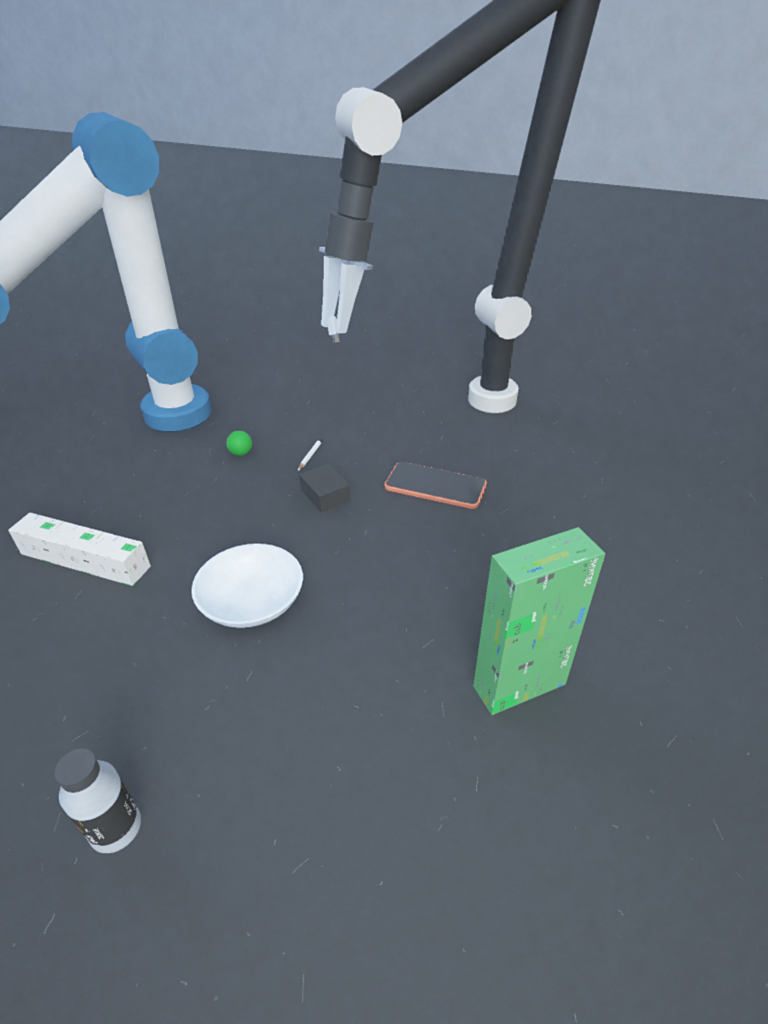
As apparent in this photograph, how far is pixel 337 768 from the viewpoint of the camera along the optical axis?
596 millimetres

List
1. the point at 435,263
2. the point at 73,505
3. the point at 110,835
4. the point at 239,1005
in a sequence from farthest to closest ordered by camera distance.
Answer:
1. the point at 435,263
2. the point at 73,505
3. the point at 110,835
4. the point at 239,1005

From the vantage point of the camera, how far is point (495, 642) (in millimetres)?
580

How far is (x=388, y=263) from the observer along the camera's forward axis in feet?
5.623

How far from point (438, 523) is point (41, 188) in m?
0.705

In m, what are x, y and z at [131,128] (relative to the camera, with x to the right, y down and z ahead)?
(-0.326, -0.496, 0.796)

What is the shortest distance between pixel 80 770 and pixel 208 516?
1.473 ft

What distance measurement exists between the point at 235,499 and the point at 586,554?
552 millimetres

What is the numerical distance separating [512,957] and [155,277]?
0.939m

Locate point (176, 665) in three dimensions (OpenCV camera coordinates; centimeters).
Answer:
(-23.2, 17.2, 69.0)

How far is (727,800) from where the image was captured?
1.865 ft

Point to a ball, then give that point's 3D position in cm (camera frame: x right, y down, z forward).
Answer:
(239, 443), at (-22.9, -10.9, 97.7)

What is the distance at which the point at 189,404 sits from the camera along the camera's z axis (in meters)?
1.063

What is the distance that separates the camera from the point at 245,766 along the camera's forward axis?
1.963ft

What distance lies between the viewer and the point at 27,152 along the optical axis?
3016 millimetres

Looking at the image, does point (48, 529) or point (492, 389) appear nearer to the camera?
point (48, 529)

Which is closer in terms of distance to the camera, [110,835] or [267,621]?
[110,835]

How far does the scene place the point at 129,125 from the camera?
0.794m
